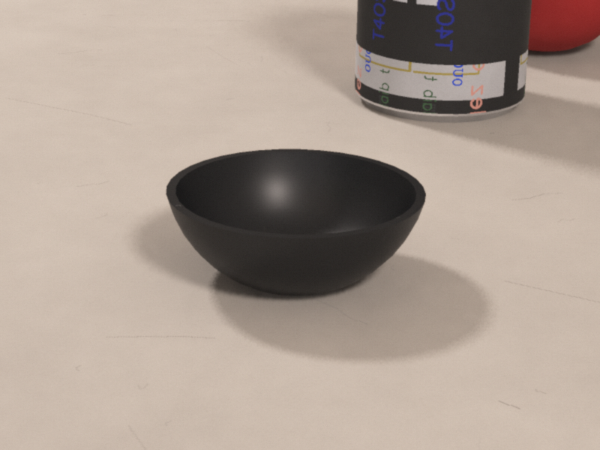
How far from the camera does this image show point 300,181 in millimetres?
516

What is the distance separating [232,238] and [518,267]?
4.10 inches

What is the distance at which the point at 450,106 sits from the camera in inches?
25.06

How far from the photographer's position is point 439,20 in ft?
2.05

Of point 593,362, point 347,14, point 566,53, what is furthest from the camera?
point 347,14

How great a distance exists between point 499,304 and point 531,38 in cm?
28.8

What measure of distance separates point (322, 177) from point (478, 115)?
0.15 metres

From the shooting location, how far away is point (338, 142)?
61.6 centimetres

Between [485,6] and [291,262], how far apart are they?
21.6cm

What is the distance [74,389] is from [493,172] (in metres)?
0.23

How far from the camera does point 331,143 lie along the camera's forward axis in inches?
24.19

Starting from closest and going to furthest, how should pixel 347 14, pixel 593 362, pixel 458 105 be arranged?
pixel 593 362 < pixel 458 105 < pixel 347 14

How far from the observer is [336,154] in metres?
0.51

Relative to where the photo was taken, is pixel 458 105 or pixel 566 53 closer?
pixel 458 105

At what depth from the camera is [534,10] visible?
0.72 metres

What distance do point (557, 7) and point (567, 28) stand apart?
0.043 ft

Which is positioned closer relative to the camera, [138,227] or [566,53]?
[138,227]

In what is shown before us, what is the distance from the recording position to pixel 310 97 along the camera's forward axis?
0.67 m

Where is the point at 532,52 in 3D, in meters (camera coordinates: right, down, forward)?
(0.114, -0.085, 0.754)

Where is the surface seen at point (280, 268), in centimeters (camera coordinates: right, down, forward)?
(-0.6, 1.3, 45.2)

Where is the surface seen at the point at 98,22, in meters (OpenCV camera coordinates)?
(-0.104, -0.105, 0.793)

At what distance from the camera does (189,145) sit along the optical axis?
0.61 metres
